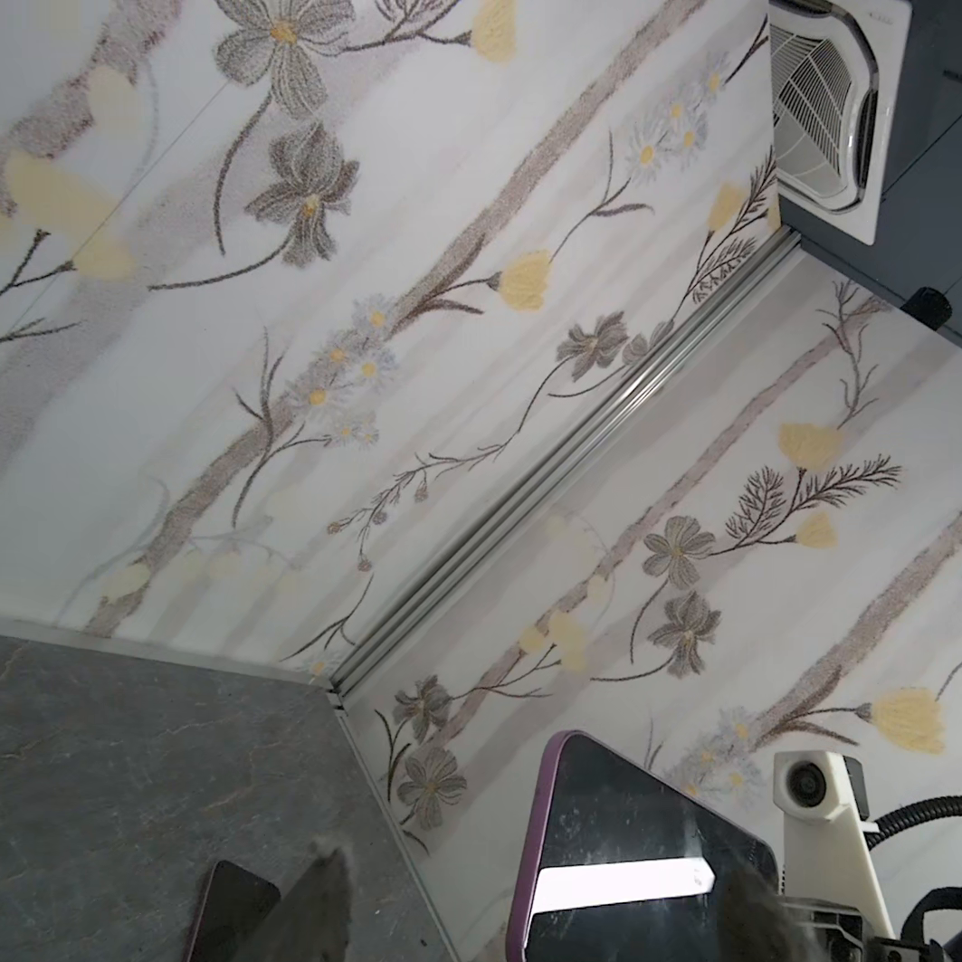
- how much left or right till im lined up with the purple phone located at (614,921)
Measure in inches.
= 1.0 to the right
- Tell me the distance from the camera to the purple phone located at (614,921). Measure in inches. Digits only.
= 7.4
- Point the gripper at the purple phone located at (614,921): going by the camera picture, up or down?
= down
